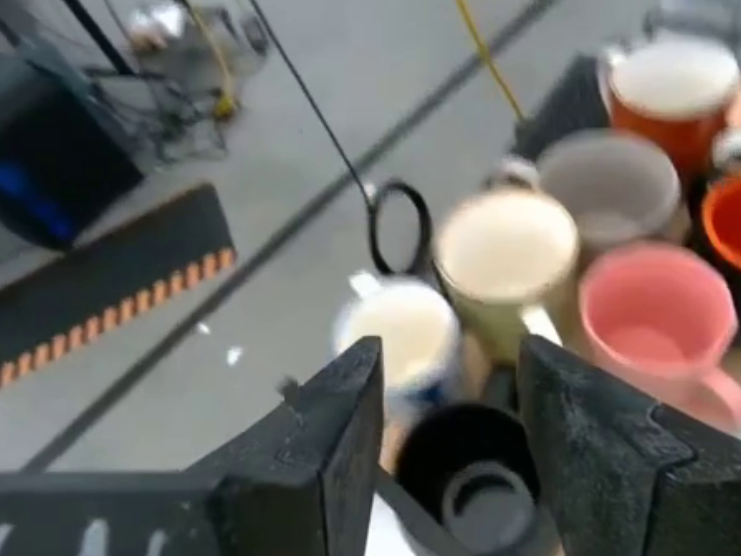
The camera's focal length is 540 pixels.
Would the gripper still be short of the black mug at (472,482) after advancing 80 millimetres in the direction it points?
yes
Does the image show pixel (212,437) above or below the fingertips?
below
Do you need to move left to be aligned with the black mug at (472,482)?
no
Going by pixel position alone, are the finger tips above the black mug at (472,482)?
yes
